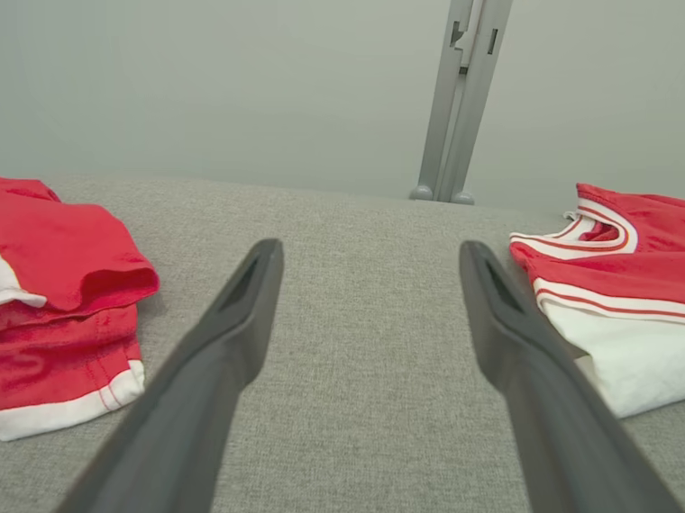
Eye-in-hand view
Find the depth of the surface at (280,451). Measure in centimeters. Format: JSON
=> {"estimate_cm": 20.3}
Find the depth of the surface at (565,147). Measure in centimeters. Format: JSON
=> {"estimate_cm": 68.5}
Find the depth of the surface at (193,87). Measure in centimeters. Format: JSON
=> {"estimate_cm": 66.1}
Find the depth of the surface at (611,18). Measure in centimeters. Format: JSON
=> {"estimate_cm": 57.3}
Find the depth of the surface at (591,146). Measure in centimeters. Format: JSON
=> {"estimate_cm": 68.1}
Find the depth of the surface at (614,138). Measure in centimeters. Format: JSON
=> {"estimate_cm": 67.3}
